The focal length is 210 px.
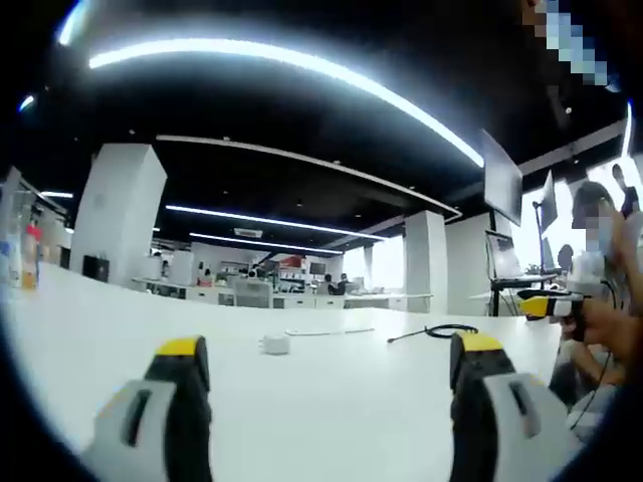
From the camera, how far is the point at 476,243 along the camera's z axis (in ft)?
13.93

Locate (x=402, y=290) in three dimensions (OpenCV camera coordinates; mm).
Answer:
(2045, 1349, 5245)

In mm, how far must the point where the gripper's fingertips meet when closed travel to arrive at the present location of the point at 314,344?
406

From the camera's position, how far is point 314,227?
574.3 centimetres

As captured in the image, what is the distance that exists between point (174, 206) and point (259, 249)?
301.5cm

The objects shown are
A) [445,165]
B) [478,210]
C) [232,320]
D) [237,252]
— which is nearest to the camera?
[232,320]

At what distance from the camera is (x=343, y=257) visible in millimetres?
6777

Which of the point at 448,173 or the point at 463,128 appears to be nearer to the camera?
the point at 463,128

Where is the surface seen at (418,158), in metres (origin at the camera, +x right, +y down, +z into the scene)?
(1.495, -1.309, 2.985)

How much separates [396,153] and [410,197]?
152.2 cm

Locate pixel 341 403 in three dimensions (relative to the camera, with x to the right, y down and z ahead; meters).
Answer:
(0.019, 0.196, 0.198)

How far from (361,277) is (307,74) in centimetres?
542.0

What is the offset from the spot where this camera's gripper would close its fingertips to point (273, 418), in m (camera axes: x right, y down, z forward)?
(-0.050, 0.134, 0.031)

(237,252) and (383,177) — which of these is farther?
(237,252)

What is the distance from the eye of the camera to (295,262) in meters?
6.38

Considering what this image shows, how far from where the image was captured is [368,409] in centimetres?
18.1

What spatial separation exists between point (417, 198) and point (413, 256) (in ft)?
4.52

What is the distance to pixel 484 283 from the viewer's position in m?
3.82

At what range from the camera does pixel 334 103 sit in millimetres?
2130

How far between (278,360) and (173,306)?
68.5 centimetres

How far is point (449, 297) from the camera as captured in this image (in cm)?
468.8

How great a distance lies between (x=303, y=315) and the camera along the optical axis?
96.3 cm

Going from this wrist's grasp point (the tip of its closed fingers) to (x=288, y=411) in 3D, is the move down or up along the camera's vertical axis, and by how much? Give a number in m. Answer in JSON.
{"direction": "down", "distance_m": 0.138}

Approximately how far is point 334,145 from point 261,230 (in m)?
3.91

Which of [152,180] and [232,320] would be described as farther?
[152,180]

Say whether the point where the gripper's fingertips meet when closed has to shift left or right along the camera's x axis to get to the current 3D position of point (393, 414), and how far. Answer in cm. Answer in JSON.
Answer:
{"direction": "right", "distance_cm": 7.7}

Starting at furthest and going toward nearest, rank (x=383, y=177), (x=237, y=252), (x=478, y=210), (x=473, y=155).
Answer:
(x=237, y=252) → (x=478, y=210) → (x=383, y=177) → (x=473, y=155)
